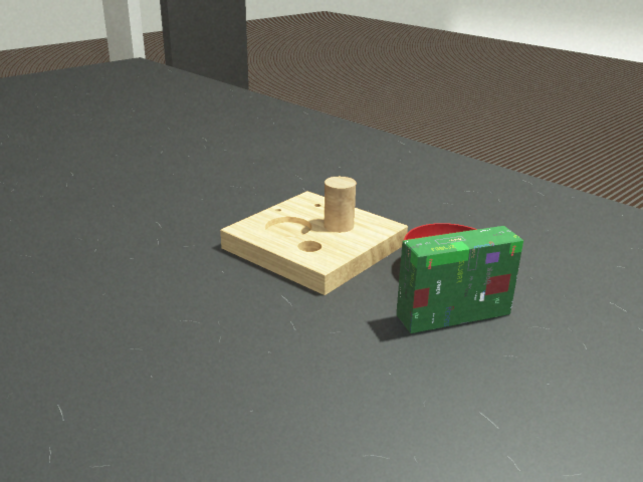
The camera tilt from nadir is 63 deg.
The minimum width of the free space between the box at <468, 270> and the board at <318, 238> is 5.3 centimetres.
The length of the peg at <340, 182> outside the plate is 3.8 centimetres.
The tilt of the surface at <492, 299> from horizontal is 90 deg.
